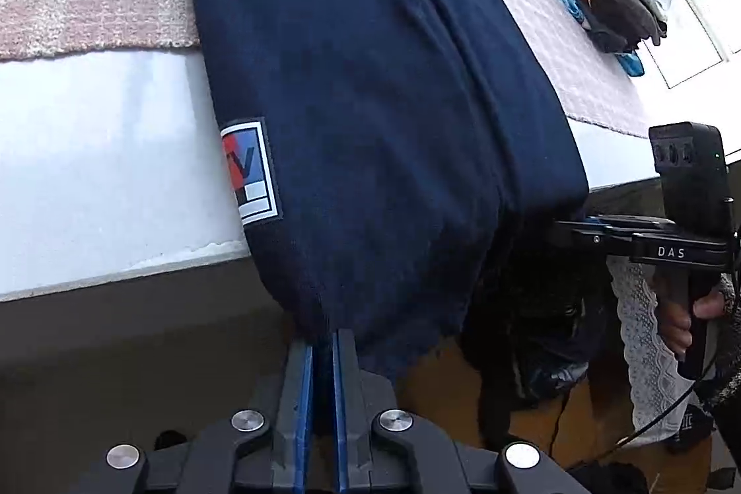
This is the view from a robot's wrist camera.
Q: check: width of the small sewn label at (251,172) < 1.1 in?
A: yep
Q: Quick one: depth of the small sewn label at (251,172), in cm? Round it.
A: About 12 cm from the camera.
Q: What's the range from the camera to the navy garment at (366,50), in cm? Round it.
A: 16 cm, roughly.
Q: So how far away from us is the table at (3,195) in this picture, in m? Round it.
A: Close to 0.09 m.
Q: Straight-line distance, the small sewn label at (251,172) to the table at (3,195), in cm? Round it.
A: ~8 cm
